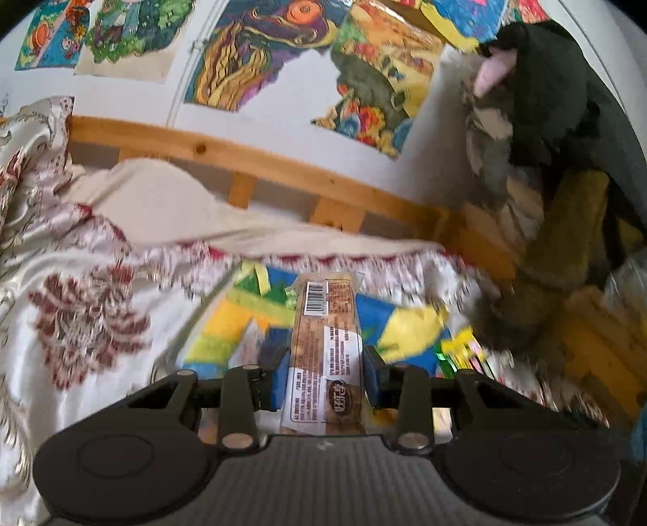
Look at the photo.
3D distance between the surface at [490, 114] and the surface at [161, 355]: 717 millimeters
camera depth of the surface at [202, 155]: 517 millimeters
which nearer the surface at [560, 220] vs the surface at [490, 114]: The surface at [560, 220]
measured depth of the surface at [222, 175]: 551 millimeters
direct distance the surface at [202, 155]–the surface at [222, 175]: 59 millimeters
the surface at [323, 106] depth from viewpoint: 584 millimeters
